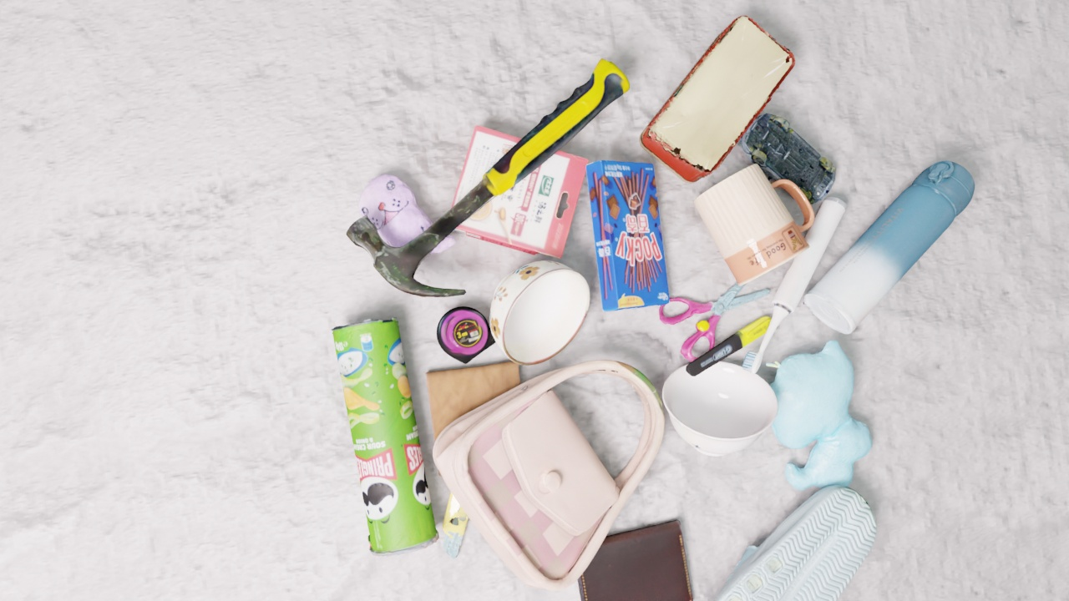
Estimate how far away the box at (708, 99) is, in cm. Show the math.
Edge pixels: (770, 35), (667, 165)
True size across the view: about 17.9 cm
Size in pixels = sqrt((770 - 667)^2 + (165 - 35)^2) = 166 px
Focal length: about 770 px
Depth = focal length * true size / size in pixels = 770 * 17.9 / 166 = 83.0 cm
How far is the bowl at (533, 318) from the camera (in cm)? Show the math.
Edge pixels: (539, 259), (539, 363)
True size across the view: about 10.8 cm
Size in pixels = 363 - 259 = 104 px
Depth = focal length * true size / size in pixels = 770 * 10.8 / 104 = 80.0 cm
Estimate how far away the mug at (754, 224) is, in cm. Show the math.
Edge pixels: (715, 243), (804, 194)
True size across the view: about 11.0 cm
Size in pixels = sqrt((804 - 715)^2 + (243 - 194)^2) = 102 px
Depth = focal length * true size / size in pixels = 770 * 11.0 / 102 = 83.0 cm
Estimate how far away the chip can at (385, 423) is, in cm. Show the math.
Edge pixels: (363, 322), (407, 549)
True size across the view: about 23.9 cm
Size in pixels = sqrt((407 - 363)^2 + (549 - 322)^2) = 231 px
Depth = focal length * true size / size in pixels = 770 * 23.9 / 231 = 79.7 cm
